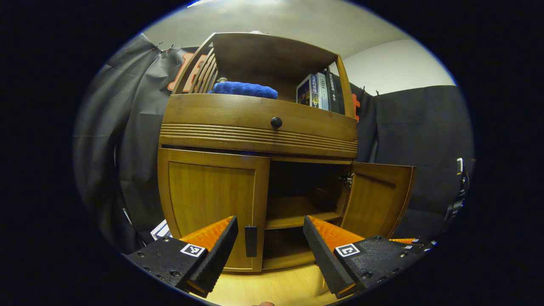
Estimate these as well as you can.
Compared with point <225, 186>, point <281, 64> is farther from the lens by 28.3 cm.
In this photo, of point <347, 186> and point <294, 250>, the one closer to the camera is point <347, 186>.
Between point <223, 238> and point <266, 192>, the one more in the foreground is point <223, 238>.
